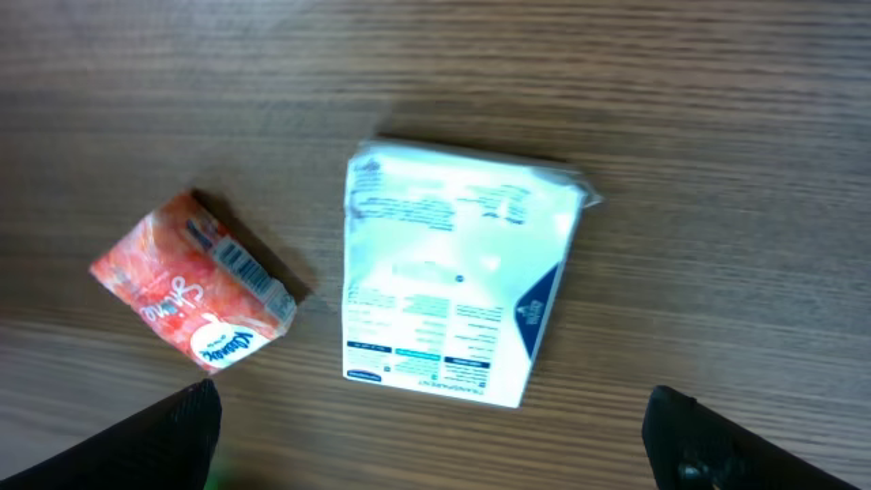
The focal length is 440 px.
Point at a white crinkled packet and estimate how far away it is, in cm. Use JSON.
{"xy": [464, 217], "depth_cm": 14.9}
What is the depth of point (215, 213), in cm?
19.6
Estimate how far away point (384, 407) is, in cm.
24.2
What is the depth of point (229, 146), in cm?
18.0
